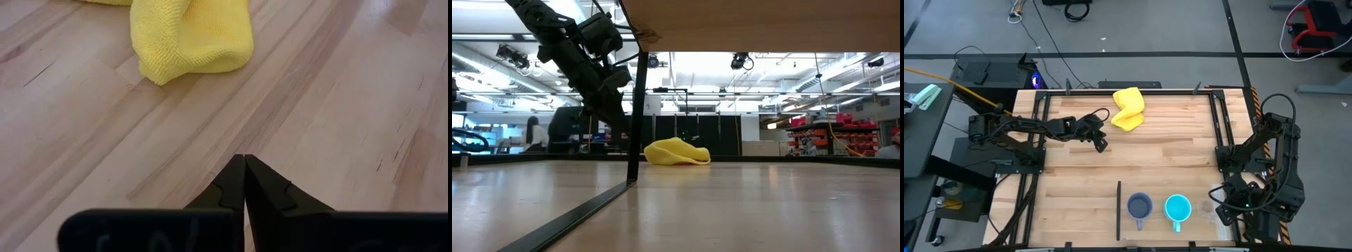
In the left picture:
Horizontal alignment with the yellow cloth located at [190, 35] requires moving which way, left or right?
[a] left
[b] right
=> [a] left
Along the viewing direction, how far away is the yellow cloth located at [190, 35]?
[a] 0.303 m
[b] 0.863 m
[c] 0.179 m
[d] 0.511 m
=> [c] 0.179 m
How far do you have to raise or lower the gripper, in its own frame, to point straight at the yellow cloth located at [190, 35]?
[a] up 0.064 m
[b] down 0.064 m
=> [a] up 0.064 m
